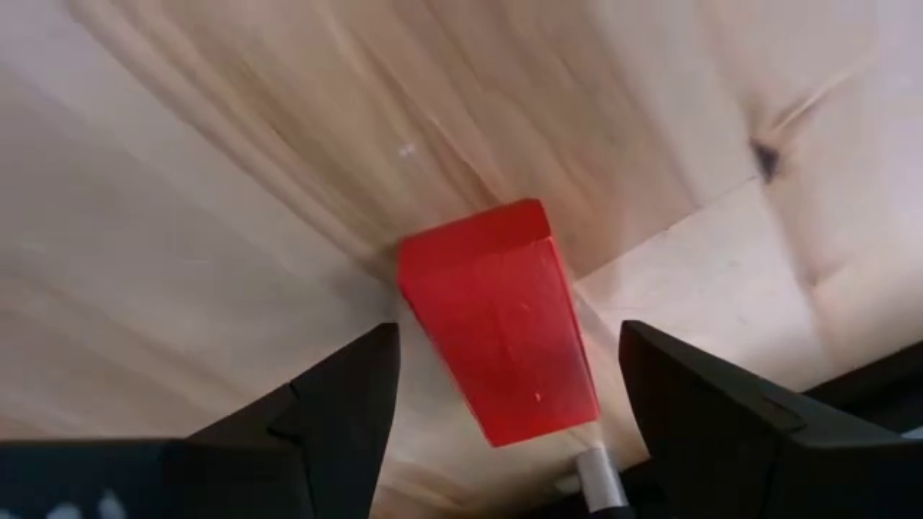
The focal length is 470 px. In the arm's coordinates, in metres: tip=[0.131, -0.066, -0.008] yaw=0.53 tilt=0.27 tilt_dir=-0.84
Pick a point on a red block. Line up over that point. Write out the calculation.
Red block: pixel (499, 325)
Going straight down, the gripper lands at: (515, 340)
Gap right in the picture ~ -0.005 m
Gap up in the picture ~ 0.013 m
Picture right, in the arm's axes = (cos(yaw), sin(yaw)) = (cos(0.53), sin(0.53)) = (0.863, 0.506)
Picture up, in the arm's axes = (-sin(yaw), cos(yaw)) = (-0.506, 0.863)
Move = gap right * picture right + gap up * picture up = -0.005 * (0.863, 0.506) + 0.013 * (-0.506, 0.863) = (-0.011, 0.009) m
New position = tip + move = (0.131, -0.066) + (-0.011, 0.009) = (0.120, -0.057) m
Length of the move = sqrt((-0.011)**2 + 0.009**2) = 0.014 m
Lined up already (within 0.02 m)? 0.014 < 0.02, so yes
